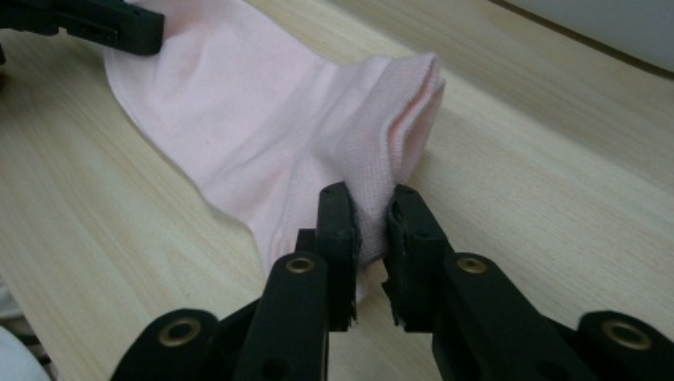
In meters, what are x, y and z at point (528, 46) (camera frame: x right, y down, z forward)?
(0.088, -0.066, 0.155)

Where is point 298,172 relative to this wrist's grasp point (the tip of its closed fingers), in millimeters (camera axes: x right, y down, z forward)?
(-23, -16, 21)

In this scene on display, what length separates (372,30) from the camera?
175 millimetres

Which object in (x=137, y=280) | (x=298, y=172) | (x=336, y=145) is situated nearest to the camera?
(x=336, y=145)

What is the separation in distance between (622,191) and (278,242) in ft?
0.43

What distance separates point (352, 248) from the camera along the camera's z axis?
0.08 meters

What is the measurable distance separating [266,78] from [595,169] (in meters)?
0.15

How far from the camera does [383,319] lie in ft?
0.44

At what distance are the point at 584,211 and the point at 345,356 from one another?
0.11m

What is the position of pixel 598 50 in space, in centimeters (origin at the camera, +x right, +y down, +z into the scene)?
(11.4, -6.1, 14.8)

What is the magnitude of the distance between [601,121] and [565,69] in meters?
0.03

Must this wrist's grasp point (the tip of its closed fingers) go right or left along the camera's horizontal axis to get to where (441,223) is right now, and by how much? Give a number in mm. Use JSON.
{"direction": "right", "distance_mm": 34}

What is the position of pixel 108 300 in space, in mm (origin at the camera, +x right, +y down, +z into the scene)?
(-103, 50, 156)

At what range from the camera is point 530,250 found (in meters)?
0.13

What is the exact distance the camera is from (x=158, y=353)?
52 mm

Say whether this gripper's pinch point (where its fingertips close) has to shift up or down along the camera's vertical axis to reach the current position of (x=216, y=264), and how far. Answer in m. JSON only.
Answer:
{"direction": "down", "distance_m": 0.024}

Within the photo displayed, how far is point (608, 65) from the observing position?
14.6 centimetres

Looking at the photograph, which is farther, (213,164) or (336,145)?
(213,164)

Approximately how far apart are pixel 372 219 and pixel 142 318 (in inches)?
4.76

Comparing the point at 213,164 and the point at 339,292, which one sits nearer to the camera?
the point at 339,292

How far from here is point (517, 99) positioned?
0.15 m

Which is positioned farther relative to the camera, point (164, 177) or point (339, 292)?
point (164, 177)

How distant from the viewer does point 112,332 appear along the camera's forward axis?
151mm

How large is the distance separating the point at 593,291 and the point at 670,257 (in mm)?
28

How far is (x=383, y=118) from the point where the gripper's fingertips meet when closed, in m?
0.03

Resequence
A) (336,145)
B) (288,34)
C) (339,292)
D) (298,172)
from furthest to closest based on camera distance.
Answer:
1. (288,34)
2. (298,172)
3. (336,145)
4. (339,292)

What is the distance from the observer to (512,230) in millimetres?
134
